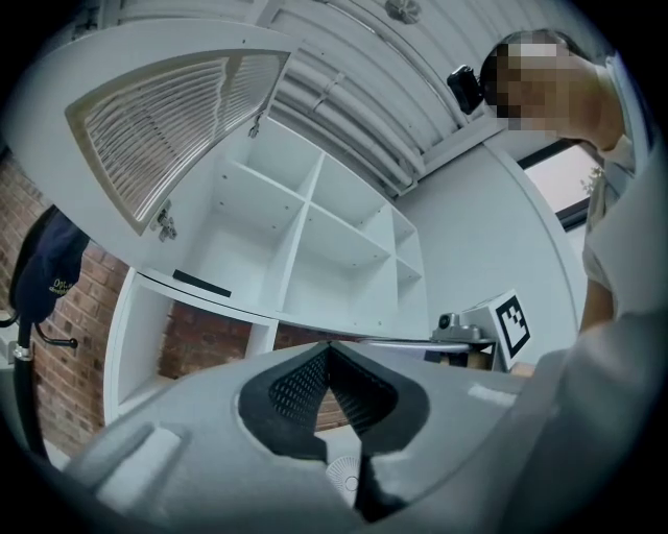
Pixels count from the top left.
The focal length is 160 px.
larger camera distance the point at x=223, y=293 or the point at x=321, y=207 = The point at x=321, y=207
distance the point at x=466, y=329 to the point at x=326, y=356 = 14 cm
the point at x=459, y=329 distance to camera = 13 cm
the point at x=466, y=329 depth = 12 cm
camera depth of the point at x=434, y=270 = 103 cm
farther object (the point at x=326, y=356 | the point at x=344, y=177) = The point at x=344, y=177
the point at x=223, y=293 → the point at x=459, y=329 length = 37 cm
